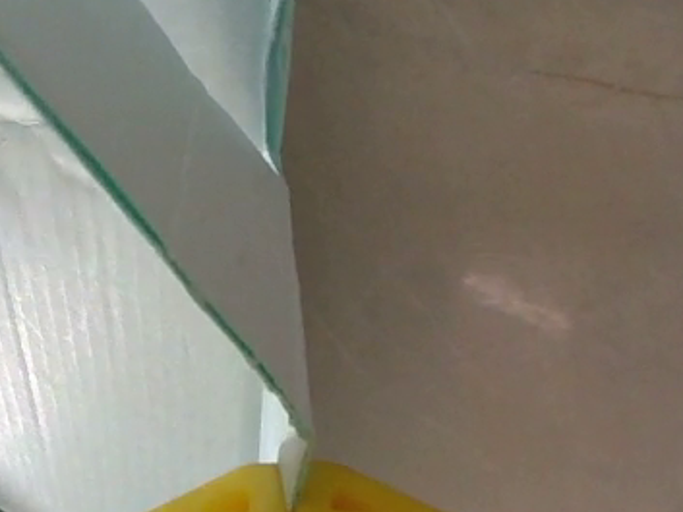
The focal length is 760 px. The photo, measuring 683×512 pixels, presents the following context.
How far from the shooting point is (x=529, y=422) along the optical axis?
5.04 inches

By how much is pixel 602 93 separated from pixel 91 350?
0.111 m

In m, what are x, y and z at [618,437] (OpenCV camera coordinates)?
(0.043, 0.028, 0.123)

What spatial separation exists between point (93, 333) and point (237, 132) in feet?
0.211

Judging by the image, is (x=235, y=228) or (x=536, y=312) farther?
(x=536, y=312)

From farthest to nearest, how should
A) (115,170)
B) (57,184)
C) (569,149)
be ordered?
1. (57,184)
2. (569,149)
3. (115,170)

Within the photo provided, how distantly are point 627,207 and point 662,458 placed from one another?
0.141ft

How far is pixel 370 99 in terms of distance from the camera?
11.0 cm

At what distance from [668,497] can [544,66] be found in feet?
0.236

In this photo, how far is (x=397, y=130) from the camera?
11.1cm

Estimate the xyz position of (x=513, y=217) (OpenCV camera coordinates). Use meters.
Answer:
(0.024, -0.006, 0.111)

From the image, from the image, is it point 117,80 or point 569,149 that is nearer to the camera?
point 117,80

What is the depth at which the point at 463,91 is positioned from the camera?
0.342ft

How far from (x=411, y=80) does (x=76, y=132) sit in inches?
2.03

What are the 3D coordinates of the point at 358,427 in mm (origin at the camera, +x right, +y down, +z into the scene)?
(3, 32, 143)

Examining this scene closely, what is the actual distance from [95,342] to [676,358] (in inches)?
4.20

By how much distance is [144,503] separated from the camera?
6.99 inches

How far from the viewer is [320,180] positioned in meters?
0.120

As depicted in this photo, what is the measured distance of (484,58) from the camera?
0.332 ft

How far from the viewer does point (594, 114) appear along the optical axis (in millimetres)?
100

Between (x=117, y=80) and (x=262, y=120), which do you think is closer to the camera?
(x=117, y=80)

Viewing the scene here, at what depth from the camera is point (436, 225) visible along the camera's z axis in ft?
0.381

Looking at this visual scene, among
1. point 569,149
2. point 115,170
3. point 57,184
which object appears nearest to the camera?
point 115,170
